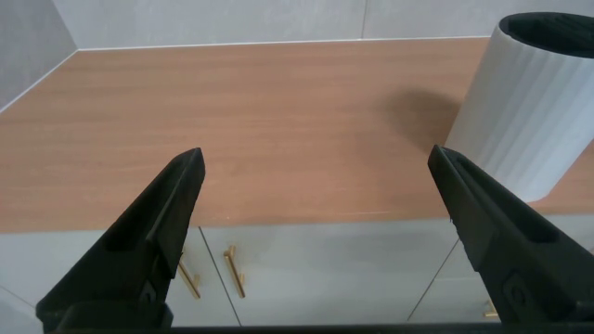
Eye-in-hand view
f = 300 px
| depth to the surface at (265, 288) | 0.58m. |
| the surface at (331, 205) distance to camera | 0.41m. |
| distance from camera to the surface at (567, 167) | 0.37m. |
